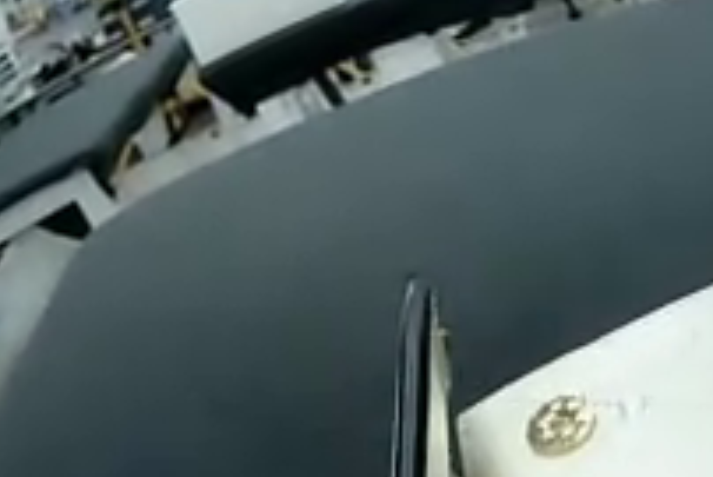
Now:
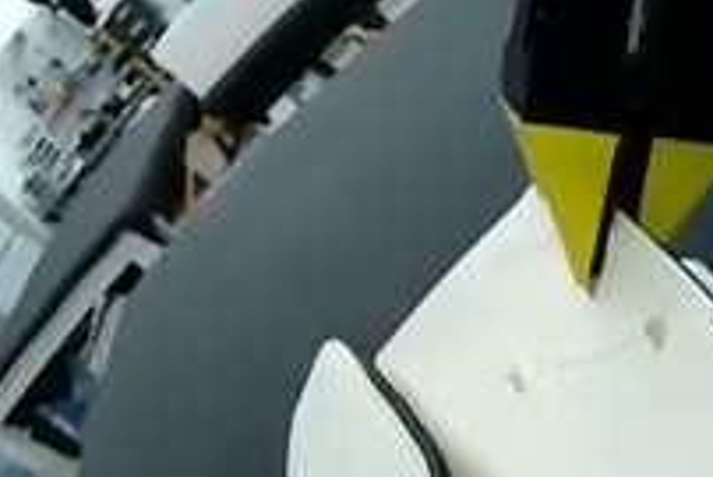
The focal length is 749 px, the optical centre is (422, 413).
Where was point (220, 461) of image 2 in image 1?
[222, 433]
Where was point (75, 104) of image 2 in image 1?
[48, 33]
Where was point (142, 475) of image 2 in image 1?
[99, 420]
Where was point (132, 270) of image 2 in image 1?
[71, 211]
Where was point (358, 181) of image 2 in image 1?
[421, 199]
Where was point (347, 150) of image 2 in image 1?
[404, 165]
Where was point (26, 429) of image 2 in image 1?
out of view
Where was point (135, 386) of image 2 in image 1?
[95, 324]
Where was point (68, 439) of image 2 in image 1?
out of view
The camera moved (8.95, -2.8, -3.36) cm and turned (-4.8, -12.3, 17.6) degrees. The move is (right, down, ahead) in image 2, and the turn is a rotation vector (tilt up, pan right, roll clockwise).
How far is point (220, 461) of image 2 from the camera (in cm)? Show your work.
Match in image 1: (222, 433)
Lens distortion: small
With the camera's turn undone = (222, 433) rotated by (4.8, 12.3, -17.6) degrees = (390, 405)
Parallax in x = 390 - 220 = 170 px
Pixels from centre = 390 - 422 = -32 px
Depth = (focal length × move right - pixels from centre × move ahead) / parallax = (749 × 8.95 - (-32) × (-3.36)) / 170 = (6703.55 - 107.52) / 170 = 6596.03 / 170 = 38.8 cm
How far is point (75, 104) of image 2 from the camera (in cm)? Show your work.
Match in image 1: (48, 33)
Lens distortion: too large to triangulate
Depth ≈ 476.4 cm
